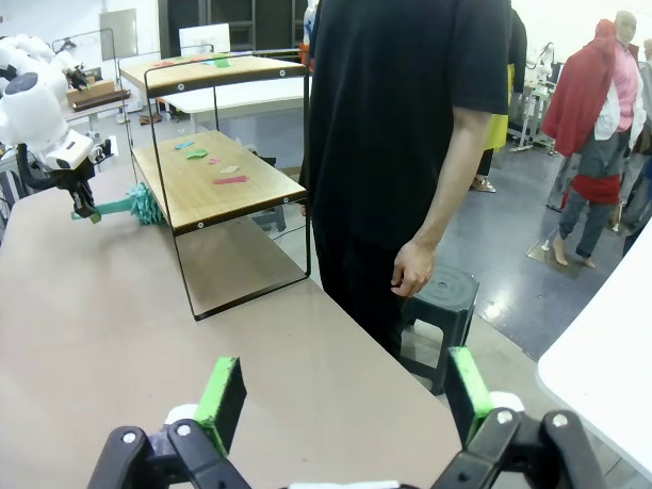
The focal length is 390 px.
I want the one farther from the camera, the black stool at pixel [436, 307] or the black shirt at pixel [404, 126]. I think the black stool.
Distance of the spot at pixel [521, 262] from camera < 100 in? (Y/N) Y
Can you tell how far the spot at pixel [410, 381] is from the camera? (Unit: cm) The spot at pixel [410, 381] sits about 46.8 cm away.
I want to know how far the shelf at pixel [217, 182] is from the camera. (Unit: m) I'd say 0.587 m.
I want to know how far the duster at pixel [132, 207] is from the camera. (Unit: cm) I'd say 77.2 cm.
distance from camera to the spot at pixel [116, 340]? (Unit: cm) It's 50.8 cm away.
